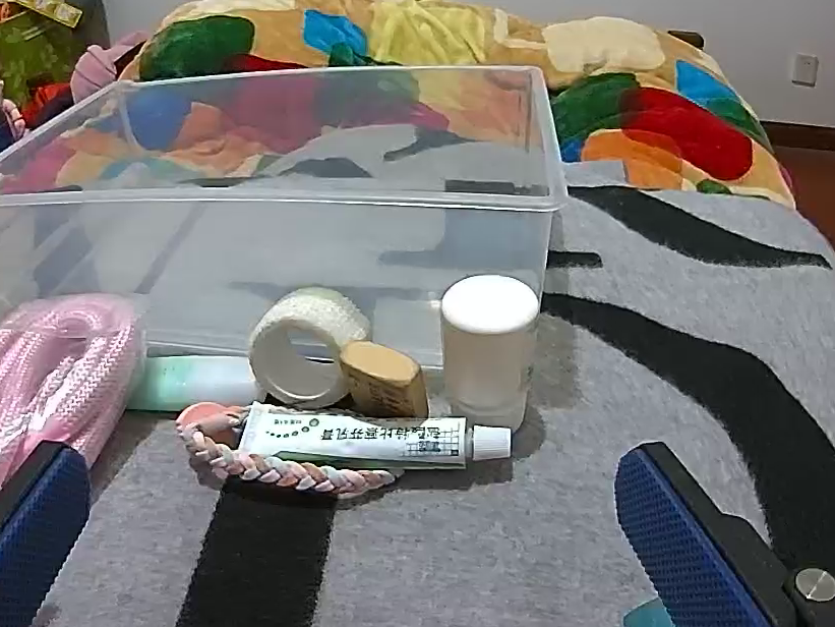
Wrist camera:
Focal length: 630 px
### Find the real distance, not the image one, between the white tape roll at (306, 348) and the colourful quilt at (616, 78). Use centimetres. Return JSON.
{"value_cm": 66.4}

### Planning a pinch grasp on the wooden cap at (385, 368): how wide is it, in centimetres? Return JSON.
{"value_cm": 2.4}

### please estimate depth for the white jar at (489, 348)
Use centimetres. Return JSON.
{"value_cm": 17.4}

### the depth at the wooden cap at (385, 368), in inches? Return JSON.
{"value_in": 7.0}

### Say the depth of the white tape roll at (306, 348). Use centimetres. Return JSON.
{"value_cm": 20.3}

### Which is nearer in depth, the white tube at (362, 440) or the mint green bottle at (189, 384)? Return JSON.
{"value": "white tube"}

